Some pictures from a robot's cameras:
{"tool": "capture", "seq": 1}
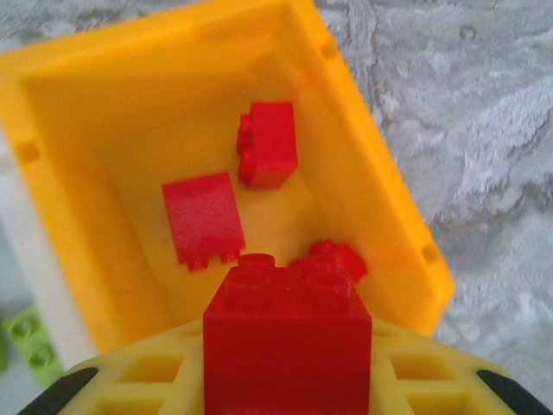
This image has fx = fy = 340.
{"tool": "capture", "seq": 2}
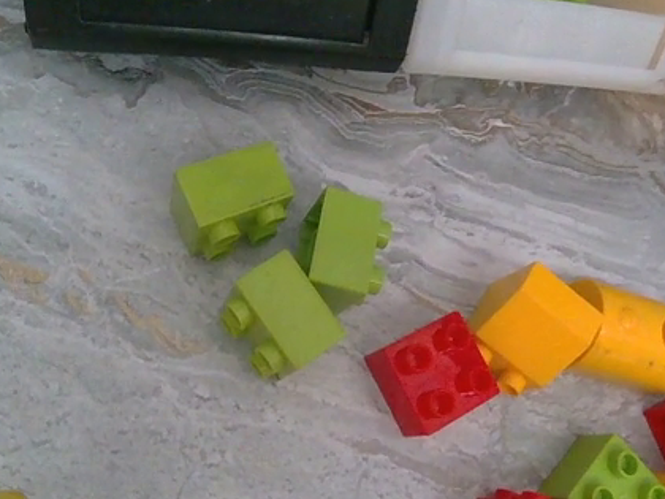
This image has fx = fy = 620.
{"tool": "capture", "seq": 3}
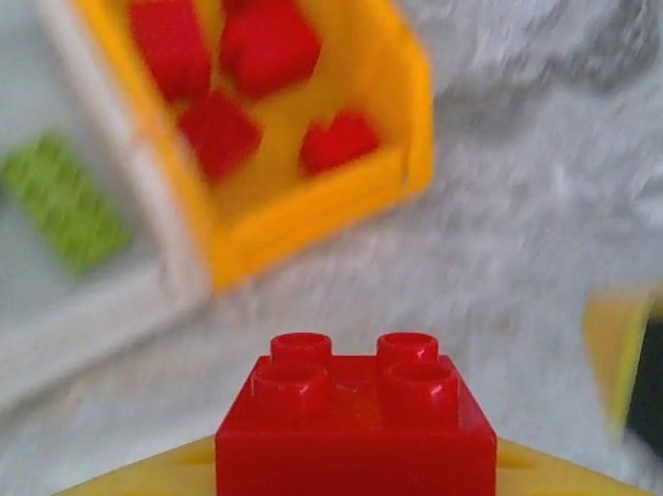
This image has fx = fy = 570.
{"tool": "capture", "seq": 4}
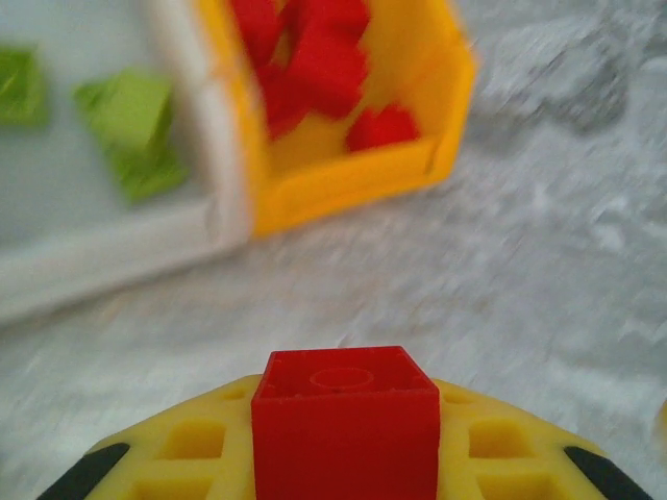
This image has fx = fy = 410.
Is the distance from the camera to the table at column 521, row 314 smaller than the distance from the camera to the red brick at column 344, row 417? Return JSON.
{"estimate": false}
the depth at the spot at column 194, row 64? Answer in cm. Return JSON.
{"estimate_cm": 15.2}
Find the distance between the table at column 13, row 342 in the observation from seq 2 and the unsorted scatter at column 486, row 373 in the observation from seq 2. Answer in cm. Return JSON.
{"estimate_cm": 15.0}
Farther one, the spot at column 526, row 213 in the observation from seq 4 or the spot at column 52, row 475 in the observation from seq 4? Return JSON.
{"estimate": "spot at column 526, row 213 in the observation from seq 4"}
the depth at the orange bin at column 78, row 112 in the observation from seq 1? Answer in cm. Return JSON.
{"estimate_cm": 13.6}
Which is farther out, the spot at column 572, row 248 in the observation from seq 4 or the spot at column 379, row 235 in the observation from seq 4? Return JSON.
{"estimate": "spot at column 572, row 248 in the observation from seq 4"}
